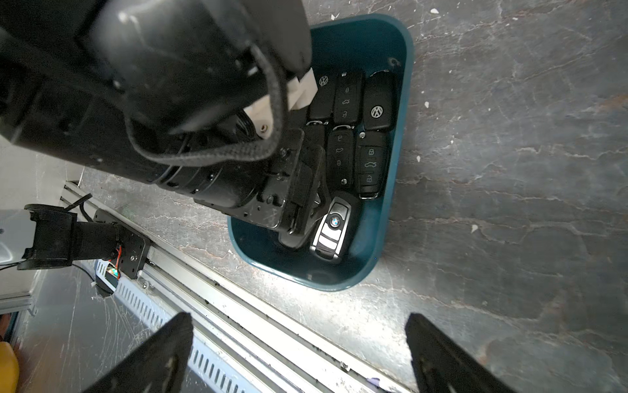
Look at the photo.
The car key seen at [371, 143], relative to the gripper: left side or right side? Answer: right
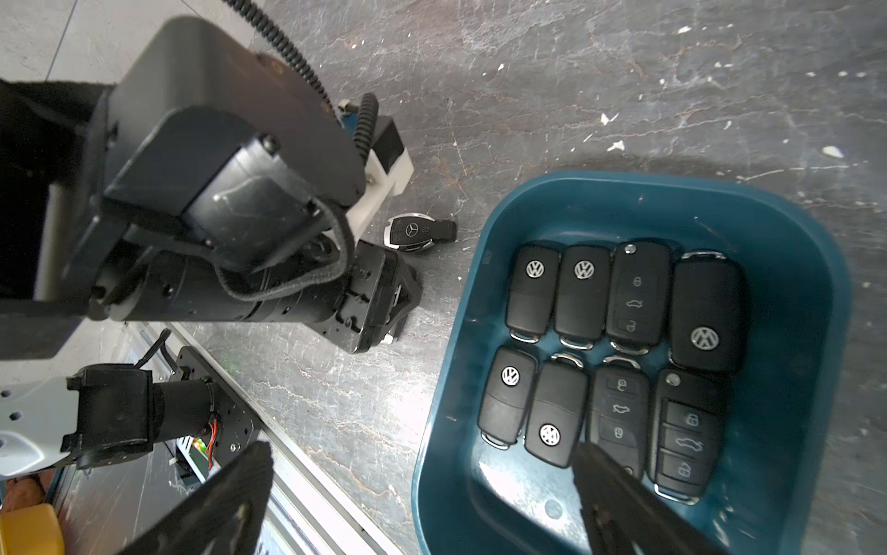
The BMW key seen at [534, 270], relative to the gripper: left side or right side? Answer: right
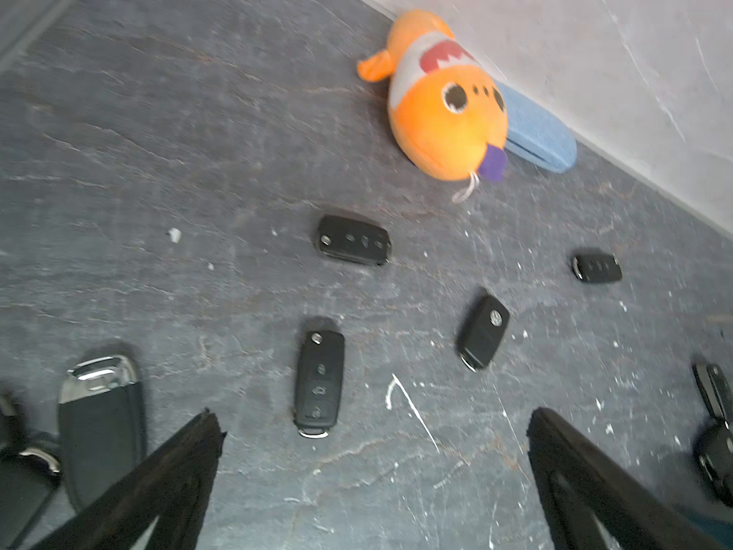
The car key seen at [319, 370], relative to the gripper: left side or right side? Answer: left
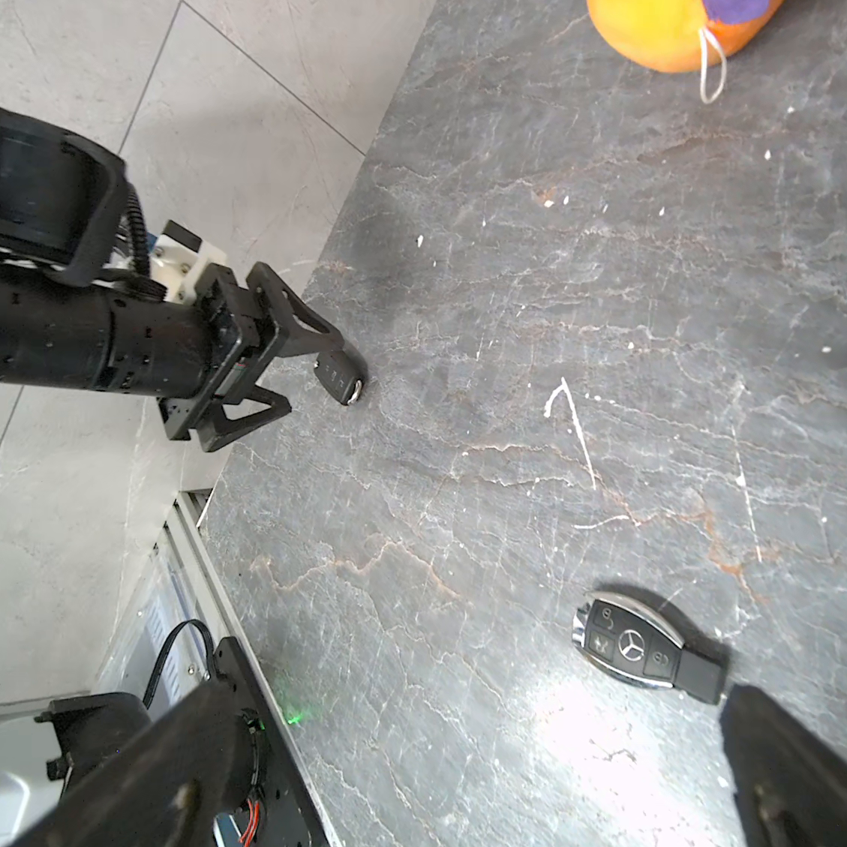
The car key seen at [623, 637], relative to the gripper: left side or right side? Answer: right
